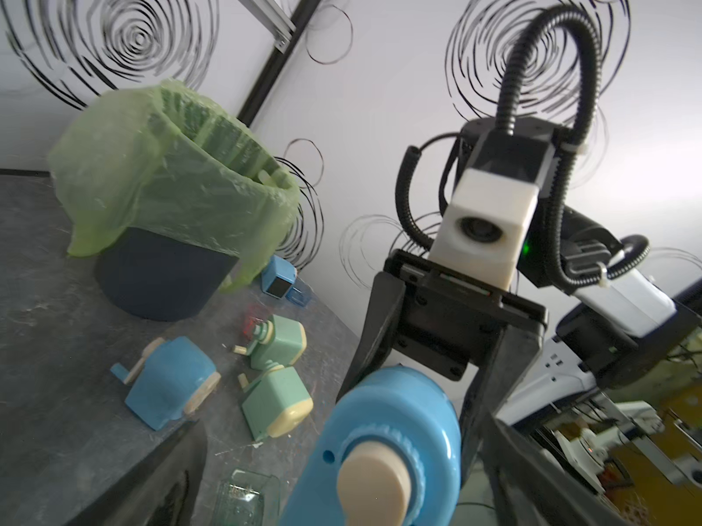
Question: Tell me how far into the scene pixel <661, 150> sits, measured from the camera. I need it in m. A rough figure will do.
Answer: 0.59 meters

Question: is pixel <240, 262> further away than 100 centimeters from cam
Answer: No

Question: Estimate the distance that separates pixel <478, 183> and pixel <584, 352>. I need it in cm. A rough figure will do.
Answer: 42 centimeters

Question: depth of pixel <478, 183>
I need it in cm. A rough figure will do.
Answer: 13 centimeters

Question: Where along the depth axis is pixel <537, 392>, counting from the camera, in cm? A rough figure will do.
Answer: 44 centimeters

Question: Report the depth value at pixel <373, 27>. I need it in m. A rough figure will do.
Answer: 0.68 meters

